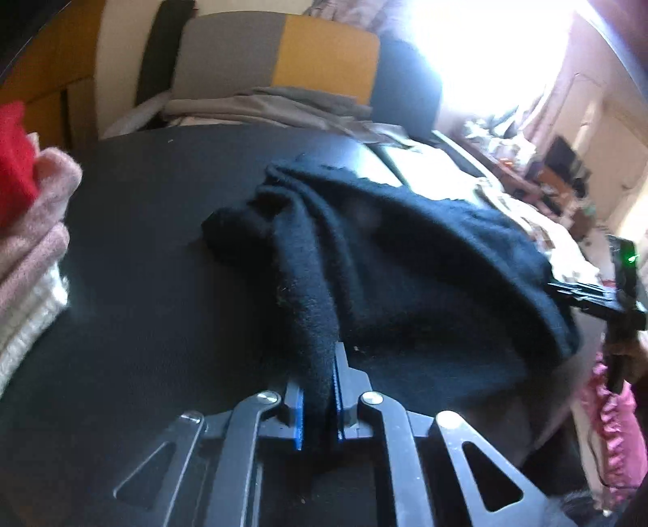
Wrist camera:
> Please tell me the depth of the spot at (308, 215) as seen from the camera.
0.15 metres
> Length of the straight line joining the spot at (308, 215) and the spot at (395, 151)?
0.41 metres
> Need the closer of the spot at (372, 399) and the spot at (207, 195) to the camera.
the spot at (372, 399)
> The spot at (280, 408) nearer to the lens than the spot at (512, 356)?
yes
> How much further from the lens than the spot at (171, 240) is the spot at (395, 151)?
0.27 metres
